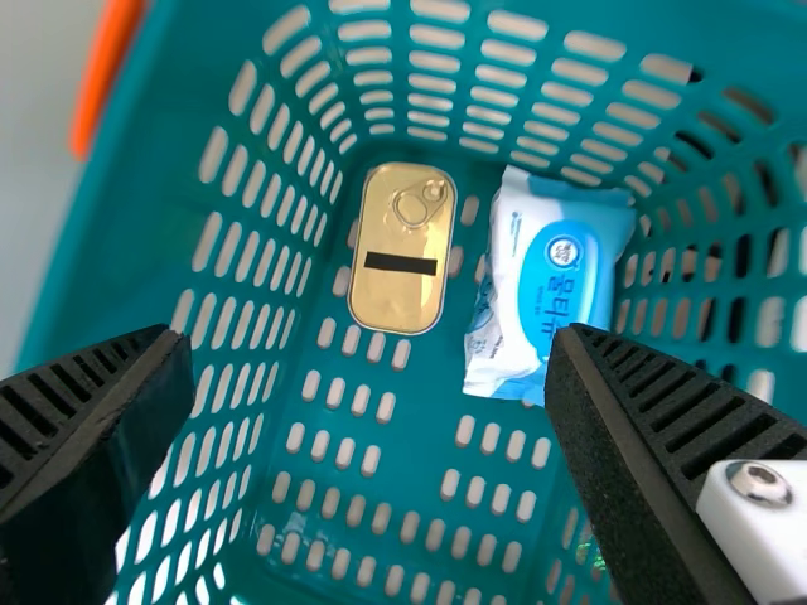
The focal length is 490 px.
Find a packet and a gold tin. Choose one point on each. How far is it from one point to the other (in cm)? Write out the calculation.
Packet: at (549, 284), depth: about 28.5 cm
Gold tin: at (401, 247), depth: about 29.5 cm
Difference in the image plane: about 8.8 cm
Depth difference = 29.5 - 28.5 = 1.0 cm
Total distance = sqrt(difference in the image plane^2 + depth difference^2) = sqrt(8.8^2 + 1.0^2) = 8.9 cm
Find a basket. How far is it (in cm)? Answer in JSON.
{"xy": [127, 214], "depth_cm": 15.3}
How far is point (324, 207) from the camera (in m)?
0.311
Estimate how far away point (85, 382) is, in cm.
8.9
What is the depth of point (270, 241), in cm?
25.5
